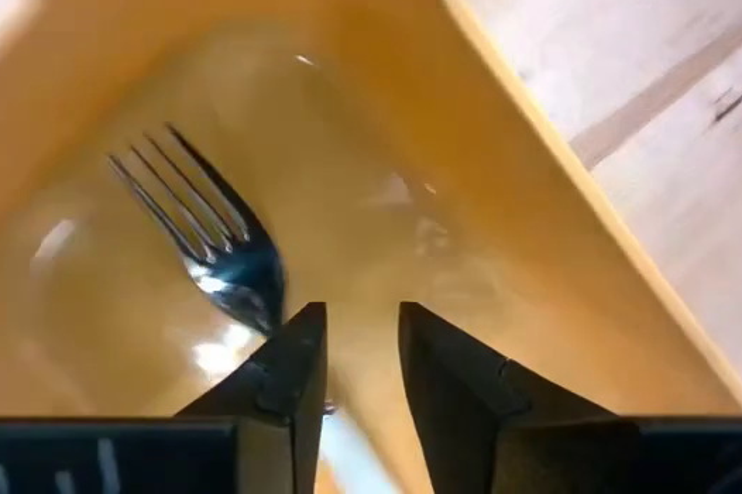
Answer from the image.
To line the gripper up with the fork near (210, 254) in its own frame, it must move 0.01 m up.
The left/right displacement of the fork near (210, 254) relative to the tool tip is 0.04 m left.
